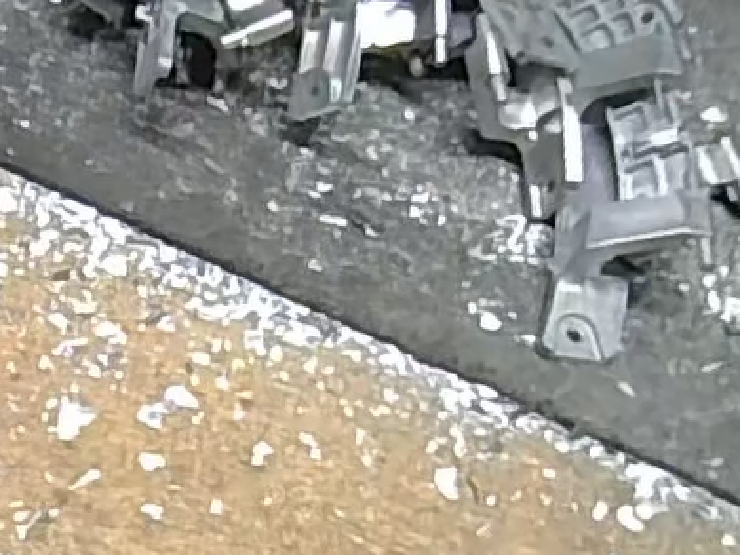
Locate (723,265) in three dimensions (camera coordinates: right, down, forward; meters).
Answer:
(0.136, -0.005, 0.464)

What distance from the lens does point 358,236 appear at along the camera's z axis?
436mm

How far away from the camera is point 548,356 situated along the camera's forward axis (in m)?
0.42

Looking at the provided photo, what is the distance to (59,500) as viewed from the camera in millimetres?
367

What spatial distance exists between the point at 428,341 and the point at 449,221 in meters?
0.06

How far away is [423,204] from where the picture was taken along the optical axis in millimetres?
455

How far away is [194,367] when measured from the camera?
0.40m

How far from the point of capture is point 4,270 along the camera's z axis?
40.5 cm

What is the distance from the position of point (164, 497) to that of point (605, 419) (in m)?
0.16

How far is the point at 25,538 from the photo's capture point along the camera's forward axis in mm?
359

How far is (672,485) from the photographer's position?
40.6 centimetres

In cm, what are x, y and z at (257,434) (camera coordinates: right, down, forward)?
(-4.2, 5.7, 39.1)

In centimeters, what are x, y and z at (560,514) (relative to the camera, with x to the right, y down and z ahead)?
(6.3, 8.3, 39.7)

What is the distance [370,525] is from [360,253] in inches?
4.21

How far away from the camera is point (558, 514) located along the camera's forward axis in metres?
0.40
